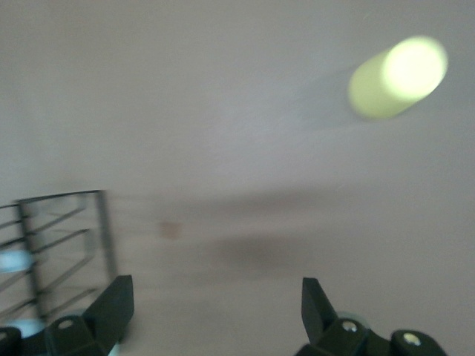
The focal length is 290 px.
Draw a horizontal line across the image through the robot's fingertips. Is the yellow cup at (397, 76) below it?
no
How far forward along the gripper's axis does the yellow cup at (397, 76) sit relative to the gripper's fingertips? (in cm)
12.7 centimetres
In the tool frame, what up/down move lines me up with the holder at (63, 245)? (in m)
down 0.067 metres
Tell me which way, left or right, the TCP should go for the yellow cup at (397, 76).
right
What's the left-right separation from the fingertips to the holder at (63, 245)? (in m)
left 0.244 metres
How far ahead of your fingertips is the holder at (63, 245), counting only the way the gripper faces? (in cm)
24.9 centimetres
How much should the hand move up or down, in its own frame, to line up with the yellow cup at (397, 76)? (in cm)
up 14.5 centimetres
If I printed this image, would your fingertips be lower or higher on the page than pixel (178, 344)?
higher
